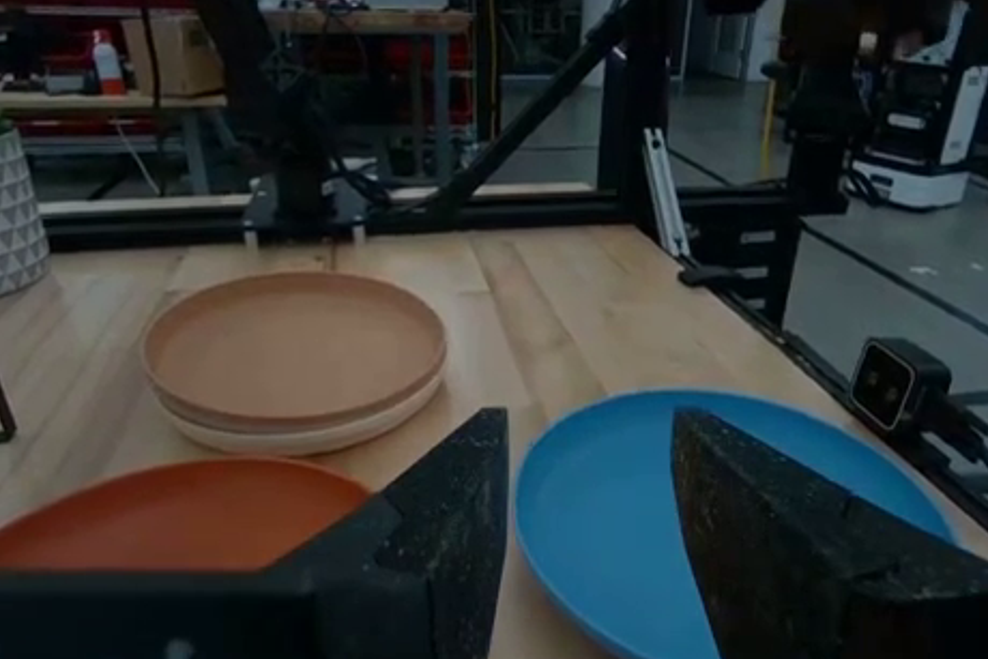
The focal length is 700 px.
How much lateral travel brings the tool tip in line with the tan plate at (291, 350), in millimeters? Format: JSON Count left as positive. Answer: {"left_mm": 186}
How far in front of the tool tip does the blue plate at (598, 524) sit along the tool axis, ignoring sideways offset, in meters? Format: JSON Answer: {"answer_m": 0.189}
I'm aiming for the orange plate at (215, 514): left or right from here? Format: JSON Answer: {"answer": "left"}
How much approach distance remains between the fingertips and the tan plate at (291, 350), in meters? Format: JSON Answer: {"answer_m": 0.360}
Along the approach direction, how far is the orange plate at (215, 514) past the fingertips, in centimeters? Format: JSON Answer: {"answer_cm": 18.4}
